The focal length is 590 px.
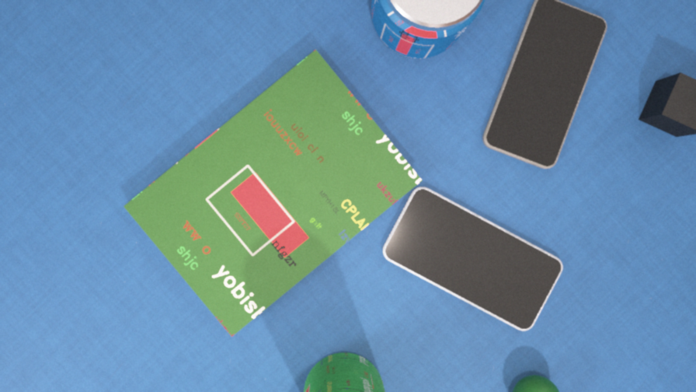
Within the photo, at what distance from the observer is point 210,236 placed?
52.1 centimetres

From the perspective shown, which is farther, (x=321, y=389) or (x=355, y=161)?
(x=355, y=161)

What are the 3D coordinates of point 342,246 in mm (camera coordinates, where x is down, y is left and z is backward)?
(47, 5, -543)

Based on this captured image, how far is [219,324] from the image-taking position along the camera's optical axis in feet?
1.776

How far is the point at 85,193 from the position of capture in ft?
1.762

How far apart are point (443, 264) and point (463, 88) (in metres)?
0.163

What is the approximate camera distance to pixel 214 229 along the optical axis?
20.51 inches

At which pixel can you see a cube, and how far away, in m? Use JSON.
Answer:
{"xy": [672, 106], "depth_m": 0.508}

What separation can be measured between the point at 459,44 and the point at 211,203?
0.879 feet

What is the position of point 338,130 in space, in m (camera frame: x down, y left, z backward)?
(-0.058, 0.009, -0.522)

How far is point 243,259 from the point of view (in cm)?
52.2

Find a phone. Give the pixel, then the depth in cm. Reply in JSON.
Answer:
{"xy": [544, 82], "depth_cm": 53.7}

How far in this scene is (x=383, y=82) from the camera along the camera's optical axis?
54.2 cm

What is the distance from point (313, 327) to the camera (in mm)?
543

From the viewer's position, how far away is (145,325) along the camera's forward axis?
54.0cm

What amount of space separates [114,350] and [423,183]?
12.71 inches

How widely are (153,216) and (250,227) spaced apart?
0.282ft

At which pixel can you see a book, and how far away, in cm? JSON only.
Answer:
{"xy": [273, 193], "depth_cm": 52.2}

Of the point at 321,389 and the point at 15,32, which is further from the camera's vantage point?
the point at 15,32
